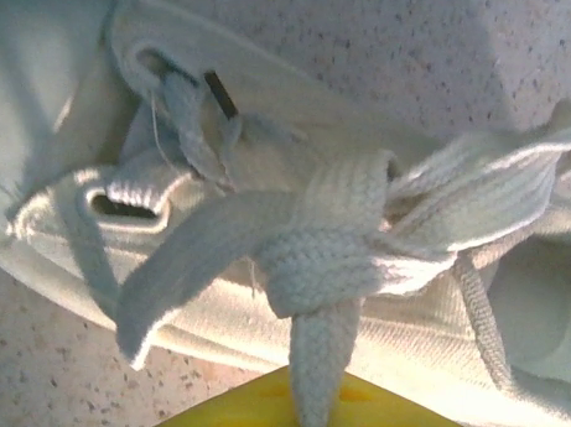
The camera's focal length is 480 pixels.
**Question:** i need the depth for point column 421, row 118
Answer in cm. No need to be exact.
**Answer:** I'd say 20 cm.

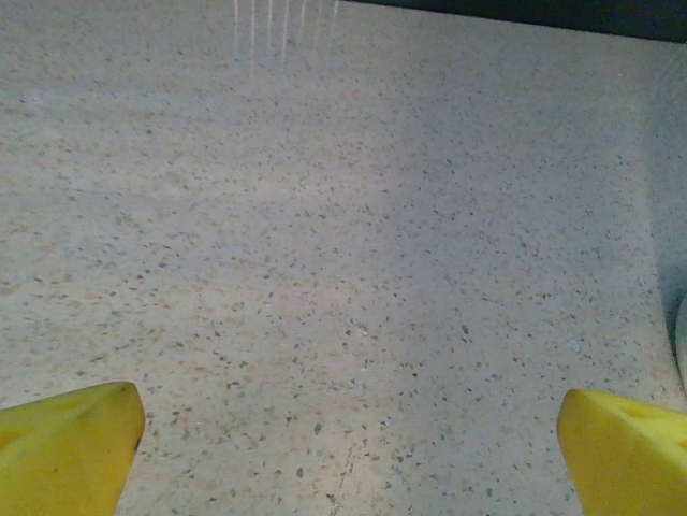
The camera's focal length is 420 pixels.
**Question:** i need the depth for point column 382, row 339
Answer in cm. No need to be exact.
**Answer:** I'd say 21 cm.

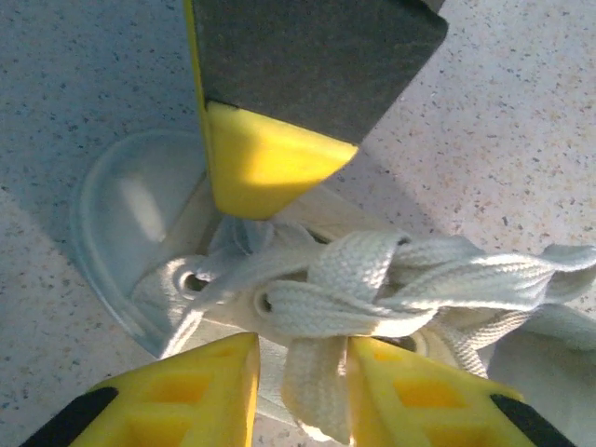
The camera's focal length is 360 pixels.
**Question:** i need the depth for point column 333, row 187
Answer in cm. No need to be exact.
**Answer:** I'd say 20 cm.

